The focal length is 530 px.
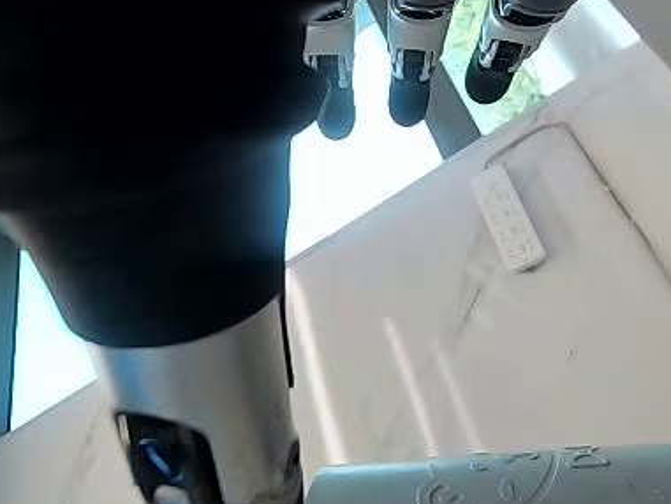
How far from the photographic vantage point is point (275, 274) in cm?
6.1

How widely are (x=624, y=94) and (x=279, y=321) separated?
28.15 inches

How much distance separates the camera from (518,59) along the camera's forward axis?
17.6 cm

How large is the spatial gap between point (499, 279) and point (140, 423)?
993mm

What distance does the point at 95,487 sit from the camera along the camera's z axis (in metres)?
1.238

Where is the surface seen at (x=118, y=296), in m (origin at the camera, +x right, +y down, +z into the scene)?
(-0.022, 0.005, 0.053)

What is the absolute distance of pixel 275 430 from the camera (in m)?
0.070

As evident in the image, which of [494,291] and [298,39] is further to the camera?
[494,291]

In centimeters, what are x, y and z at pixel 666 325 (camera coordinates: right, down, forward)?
(50.8, 11.2, 81.2)

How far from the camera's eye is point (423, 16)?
129mm

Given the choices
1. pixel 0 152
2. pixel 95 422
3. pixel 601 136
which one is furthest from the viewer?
pixel 95 422

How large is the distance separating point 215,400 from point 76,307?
0.062ft

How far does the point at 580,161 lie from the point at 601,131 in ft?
0.585

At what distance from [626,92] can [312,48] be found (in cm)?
64.1

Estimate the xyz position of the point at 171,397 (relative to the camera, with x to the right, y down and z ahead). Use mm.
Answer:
(-19, 17, 61)

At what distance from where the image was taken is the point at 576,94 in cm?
81.4

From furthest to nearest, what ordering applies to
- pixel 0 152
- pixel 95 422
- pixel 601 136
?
pixel 95 422 → pixel 601 136 → pixel 0 152

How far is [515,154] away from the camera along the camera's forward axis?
1.082 meters

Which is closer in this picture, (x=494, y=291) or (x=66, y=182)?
(x=66, y=182)

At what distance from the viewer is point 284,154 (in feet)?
0.188

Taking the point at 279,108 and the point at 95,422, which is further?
the point at 95,422

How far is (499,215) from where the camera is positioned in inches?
41.18
